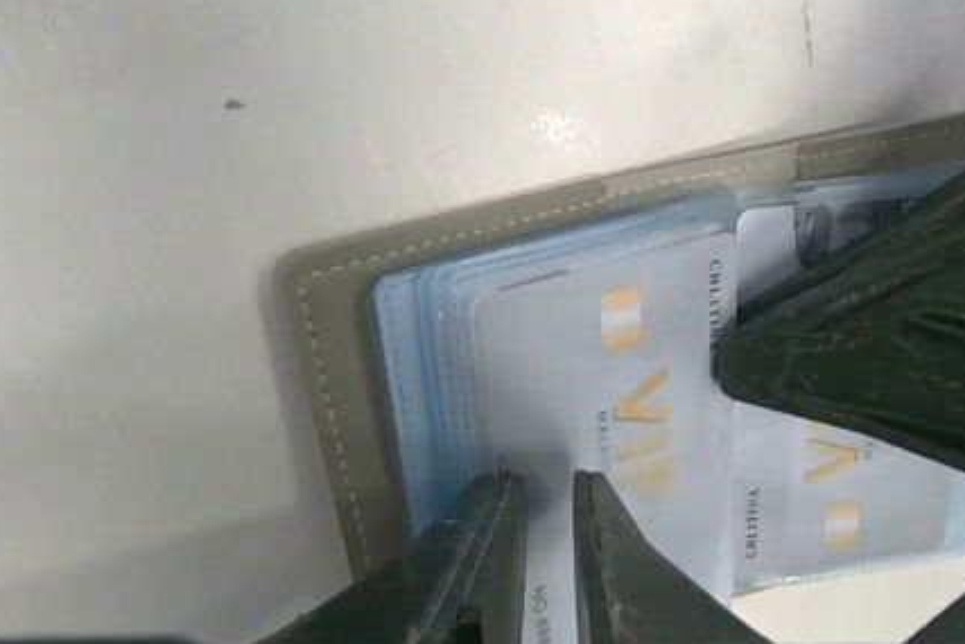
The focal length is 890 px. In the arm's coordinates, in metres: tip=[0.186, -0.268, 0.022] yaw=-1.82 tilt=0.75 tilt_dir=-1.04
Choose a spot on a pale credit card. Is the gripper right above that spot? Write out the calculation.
Pale credit card: pixel (597, 351)
Where the gripper would land: (528, 464)
Gap right in the image ≈ 0.014 m
Gap up in the image ≈ 0.019 m
Image right, in the arm's axes = (cos(yaw), sin(yaw)) = (cos(-1.82), sin(-1.82)) = (-0.247, -0.969)
Image up, in the arm's axes = (-sin(yaw), cos(yaw)) = (0.969, -0.247)
Move = gap right * image right + gap up * image up = 0.014 * (-0.247, -0.969) + 0.019 * (0.969, -0.247) = (0.015, -0.018) m
Target = tip + move = (0.186, -0.268) + (0.015, -0.018) = (0.201, -0.286) m
Length of the move = sqrt(0.015^2 + (-0.018)^2) = 0.023 m
Lined up (within 0.02 m)? 0.023 >= 0.02, so no
